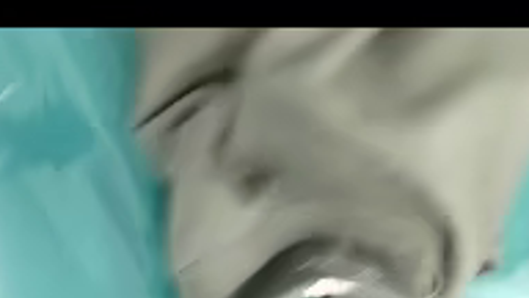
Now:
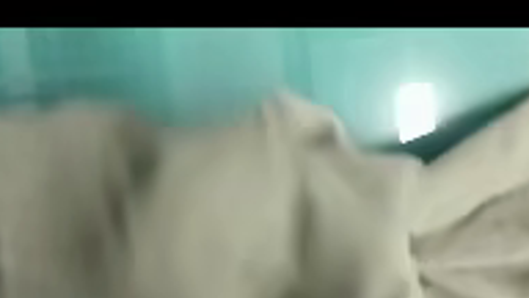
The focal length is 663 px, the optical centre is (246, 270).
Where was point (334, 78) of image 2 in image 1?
out of view
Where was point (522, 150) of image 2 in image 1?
out of view
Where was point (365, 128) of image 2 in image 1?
out of view
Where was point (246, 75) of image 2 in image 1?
out of view
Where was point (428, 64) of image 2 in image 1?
out of view
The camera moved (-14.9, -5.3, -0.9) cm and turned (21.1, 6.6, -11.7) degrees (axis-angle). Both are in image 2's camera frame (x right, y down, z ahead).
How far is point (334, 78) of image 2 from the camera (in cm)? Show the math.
Same point in image 1: out of view, so can't triangulate
Depth by eye ≈ 27.8 cm
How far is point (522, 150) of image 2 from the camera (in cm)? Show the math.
Same point in image 1: out of view, so can't triangulate
Depth by eye ≈ 32.9 cm
